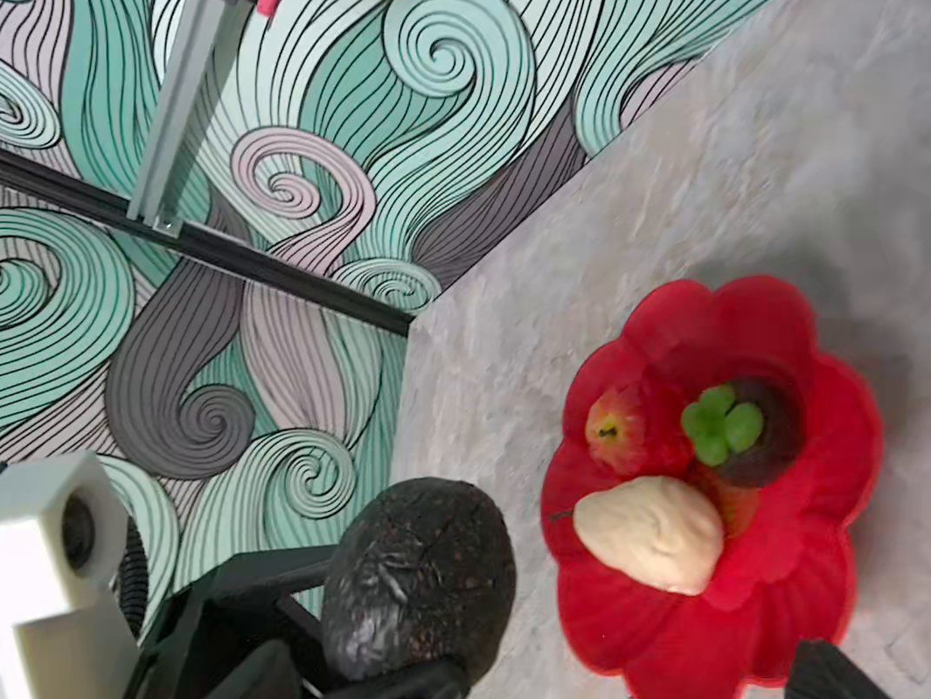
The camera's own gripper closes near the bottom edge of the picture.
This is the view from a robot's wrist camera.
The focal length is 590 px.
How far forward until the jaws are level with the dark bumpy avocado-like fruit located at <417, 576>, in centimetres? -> 5.8
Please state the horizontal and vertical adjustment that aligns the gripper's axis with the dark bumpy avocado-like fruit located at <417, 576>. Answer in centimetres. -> left 3.3, down 4.2
